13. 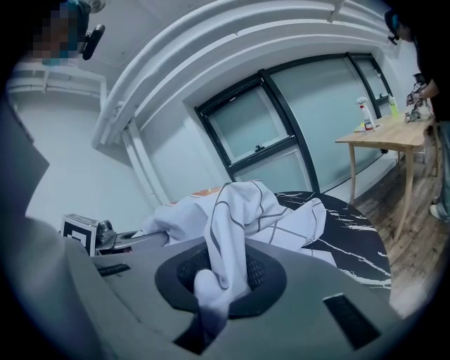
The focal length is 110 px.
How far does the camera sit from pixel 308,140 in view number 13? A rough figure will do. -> about 99 centimeters
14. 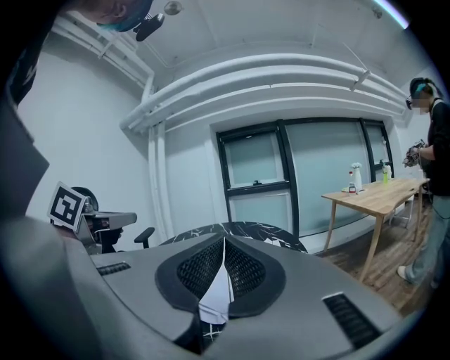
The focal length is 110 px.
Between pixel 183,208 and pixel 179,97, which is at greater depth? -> pixel 183,208
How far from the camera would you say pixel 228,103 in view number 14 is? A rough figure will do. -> about 113 centimeters
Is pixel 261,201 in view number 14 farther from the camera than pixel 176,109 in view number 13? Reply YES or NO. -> YES
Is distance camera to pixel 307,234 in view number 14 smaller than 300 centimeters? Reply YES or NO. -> YES
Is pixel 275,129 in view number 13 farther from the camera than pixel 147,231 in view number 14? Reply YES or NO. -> YES
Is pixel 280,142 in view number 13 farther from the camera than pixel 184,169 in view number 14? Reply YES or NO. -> NO
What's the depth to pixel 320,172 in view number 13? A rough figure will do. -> about 105 centimeters
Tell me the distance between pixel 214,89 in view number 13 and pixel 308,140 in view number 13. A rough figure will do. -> about 119 centimeters
